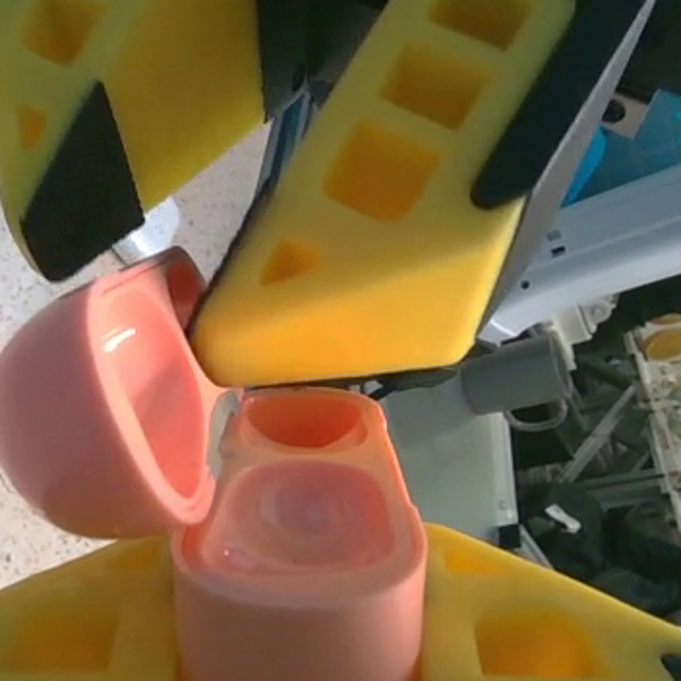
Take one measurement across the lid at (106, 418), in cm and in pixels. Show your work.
Physical size ≈ 1.9 cm
Edges: (82, 287), (128, 536)
Size in pixels = √((128 - 82)² + (536 - 287)²) = 253 px
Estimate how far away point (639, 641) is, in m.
0.06
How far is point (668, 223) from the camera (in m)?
0.40
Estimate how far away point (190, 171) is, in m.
0.12
